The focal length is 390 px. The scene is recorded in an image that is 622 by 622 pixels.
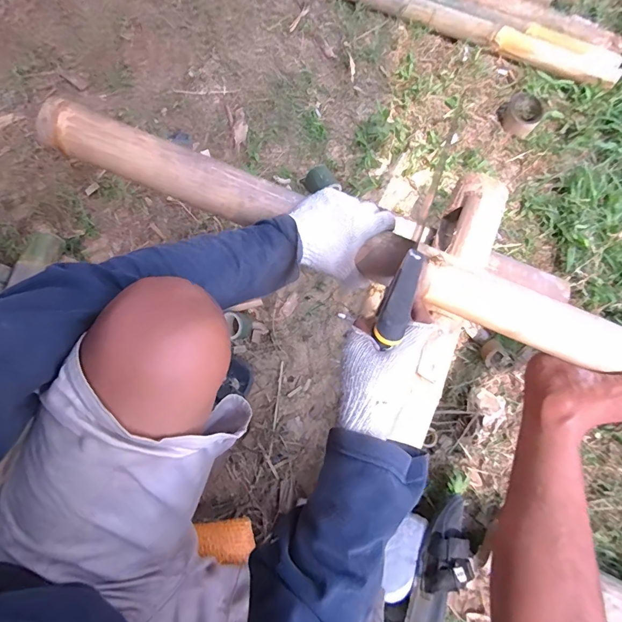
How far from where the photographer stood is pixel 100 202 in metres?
0.845

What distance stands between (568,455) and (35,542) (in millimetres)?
578

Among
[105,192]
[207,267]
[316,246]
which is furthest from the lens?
[105,192]

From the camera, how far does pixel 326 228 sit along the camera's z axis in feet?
1.653

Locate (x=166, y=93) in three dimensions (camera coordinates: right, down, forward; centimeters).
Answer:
(-34.3, -51.7, 92.4)

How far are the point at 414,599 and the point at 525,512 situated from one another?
256mm

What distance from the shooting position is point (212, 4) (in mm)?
1022

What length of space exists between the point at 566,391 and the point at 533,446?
93 mm

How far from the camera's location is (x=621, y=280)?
0.763 metres

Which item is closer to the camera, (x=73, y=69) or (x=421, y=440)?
(x=421, y=440)

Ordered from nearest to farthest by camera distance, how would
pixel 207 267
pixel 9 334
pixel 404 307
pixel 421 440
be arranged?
1. pixel 9 334
2. pixel 404 307
3. pixel 207 267
4. pixel 421 440

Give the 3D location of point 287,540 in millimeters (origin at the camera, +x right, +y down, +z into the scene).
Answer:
(-22, 207, 352)

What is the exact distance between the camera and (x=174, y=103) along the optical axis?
36.19 inches

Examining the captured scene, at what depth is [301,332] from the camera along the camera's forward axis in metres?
0.757

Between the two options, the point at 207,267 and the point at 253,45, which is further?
the point at 253,45

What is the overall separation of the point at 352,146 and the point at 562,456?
0.729 m

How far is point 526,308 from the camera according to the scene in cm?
54.4

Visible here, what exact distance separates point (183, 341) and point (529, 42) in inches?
43.10

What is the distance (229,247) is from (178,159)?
0.219m

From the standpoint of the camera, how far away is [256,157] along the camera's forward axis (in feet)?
2.888

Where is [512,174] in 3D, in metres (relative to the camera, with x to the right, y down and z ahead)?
(0.455, -0.309, 0.880)

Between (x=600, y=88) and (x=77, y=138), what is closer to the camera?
(x=77, y=138)

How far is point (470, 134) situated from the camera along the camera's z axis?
89.1 centimetres
